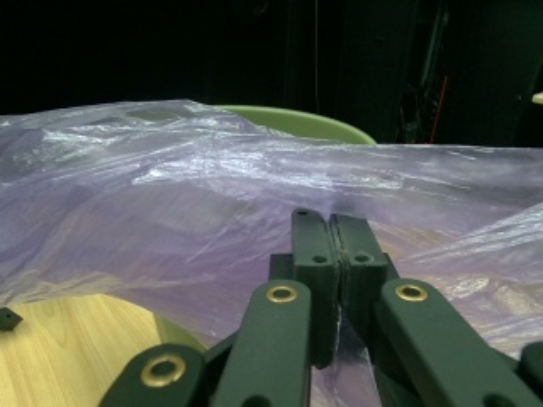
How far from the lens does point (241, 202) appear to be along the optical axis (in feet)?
0.39

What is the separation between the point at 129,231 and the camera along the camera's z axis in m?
0.13

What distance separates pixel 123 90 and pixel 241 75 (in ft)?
1.62

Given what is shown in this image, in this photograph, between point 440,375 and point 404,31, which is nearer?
point 440,375

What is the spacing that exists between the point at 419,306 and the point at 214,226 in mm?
74

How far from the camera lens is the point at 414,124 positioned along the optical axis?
197.7cm

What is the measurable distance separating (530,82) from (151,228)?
5.626 feet

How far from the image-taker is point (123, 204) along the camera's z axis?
12.8 centimetres

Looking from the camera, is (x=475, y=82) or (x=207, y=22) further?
(x=475, y=82)

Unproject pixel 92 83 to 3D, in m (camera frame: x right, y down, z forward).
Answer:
(-0.616, -0.414, 1.306)

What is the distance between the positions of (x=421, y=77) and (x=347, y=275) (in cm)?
216.7

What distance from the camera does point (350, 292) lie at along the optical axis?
0.261 ft

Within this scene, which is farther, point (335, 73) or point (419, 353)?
point (335, 73)

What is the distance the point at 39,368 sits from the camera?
329mm

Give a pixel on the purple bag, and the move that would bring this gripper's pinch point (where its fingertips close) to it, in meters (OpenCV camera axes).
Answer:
[145,194], offset (-0.058, -0.010, 0.015)

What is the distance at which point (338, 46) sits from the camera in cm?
155.9

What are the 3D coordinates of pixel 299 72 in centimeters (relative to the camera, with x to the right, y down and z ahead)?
(12.4, -57.3, 160.1)

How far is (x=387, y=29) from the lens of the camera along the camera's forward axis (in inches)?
58.10
